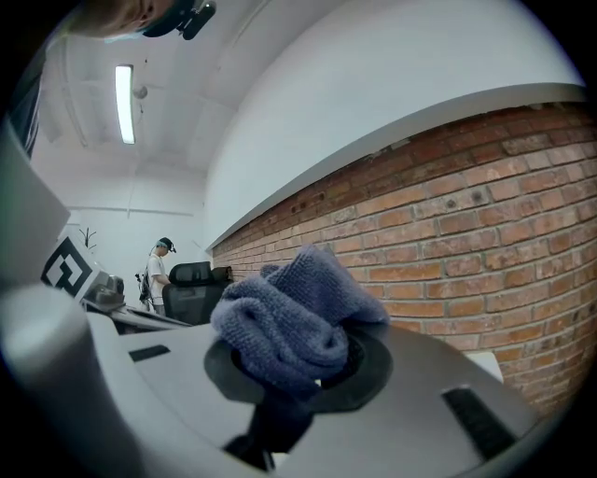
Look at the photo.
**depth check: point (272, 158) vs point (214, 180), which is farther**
Point (214, 180).

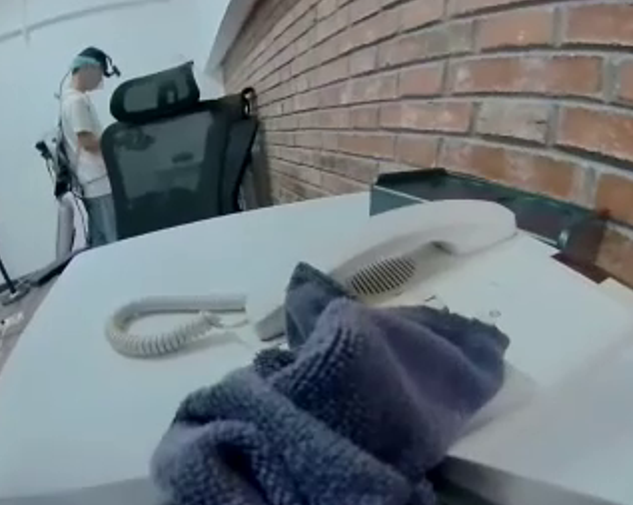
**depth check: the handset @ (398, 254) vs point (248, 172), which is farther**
Point (248, 172).

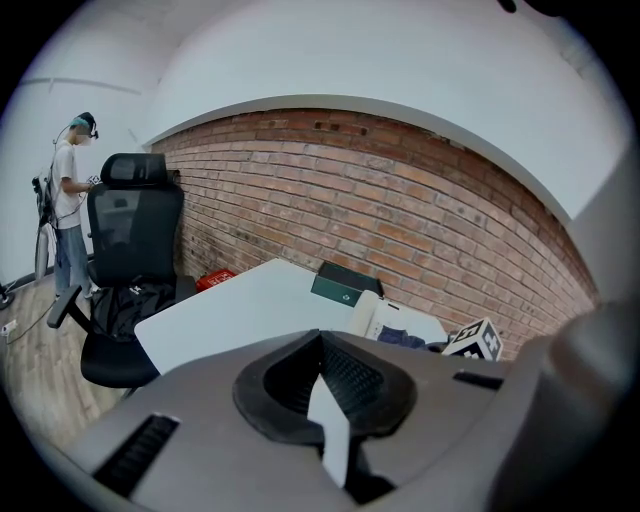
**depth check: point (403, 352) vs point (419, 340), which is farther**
Point (419, 340).

